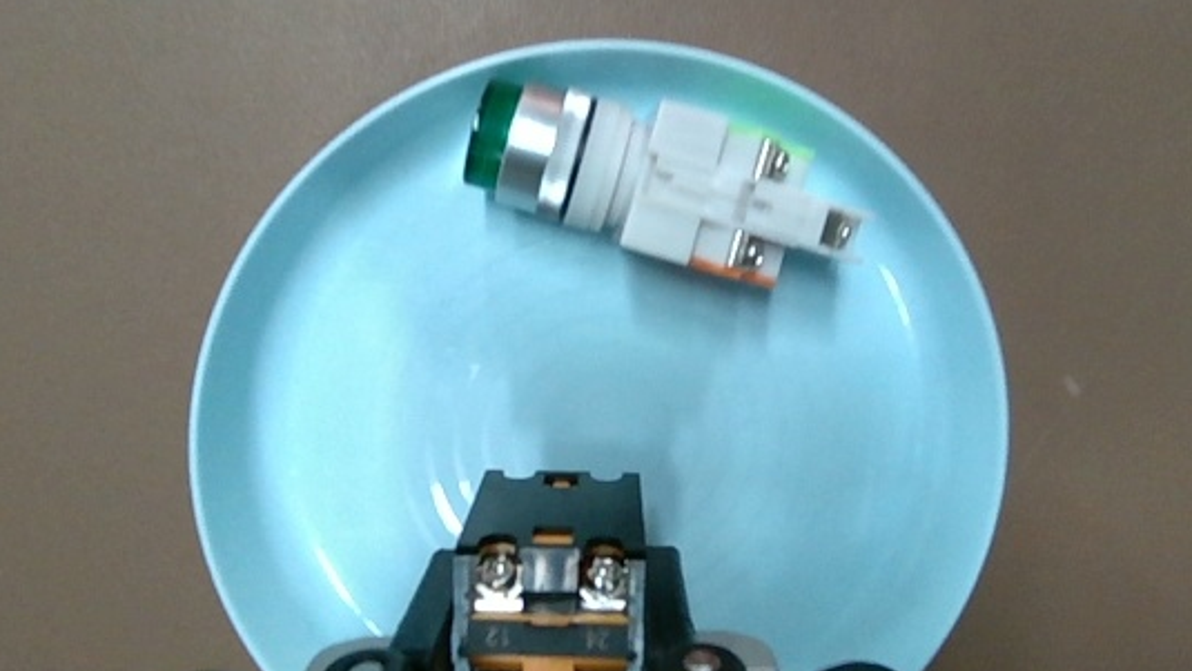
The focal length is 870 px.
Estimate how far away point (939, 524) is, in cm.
21.1
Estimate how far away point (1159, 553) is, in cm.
22.5
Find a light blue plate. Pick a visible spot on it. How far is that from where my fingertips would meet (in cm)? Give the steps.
Where the fingertips would meet: at (556, 598), depth ~ 16.4 cm
Light blue plate: at (413, 335), depth ~ 20.4 cm
Forward = object depth - fingertip depth = 20.4 - 16.4 = 4.0 cm
Right of the fingertips ~ -3.6 cm
Down from the fingertips ~ -4.7 cm
Distance = sqrt(forward**2 + right**2 + down**2) = sqrt(4.0**2 + (-3.6)**2 + (-4.7)**2) = 7.1 cm
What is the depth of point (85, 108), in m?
0.20
